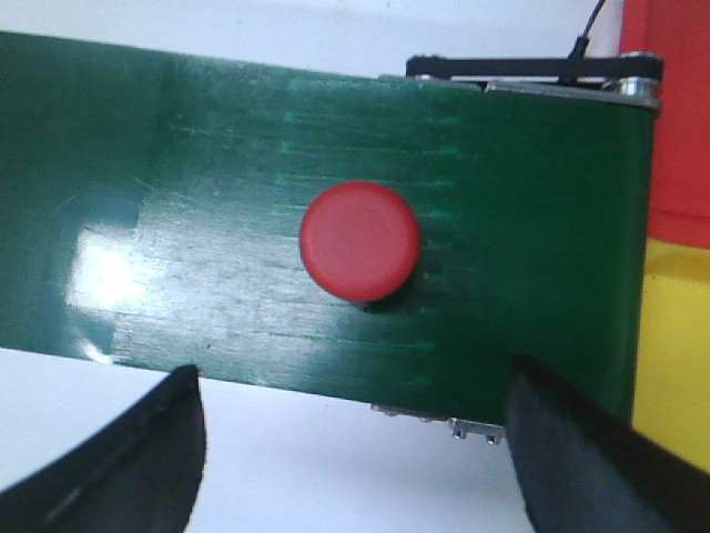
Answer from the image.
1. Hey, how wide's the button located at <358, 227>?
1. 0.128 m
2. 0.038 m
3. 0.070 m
2. 0.038 m
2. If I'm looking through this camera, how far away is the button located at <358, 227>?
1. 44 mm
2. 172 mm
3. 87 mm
2. 172 mm
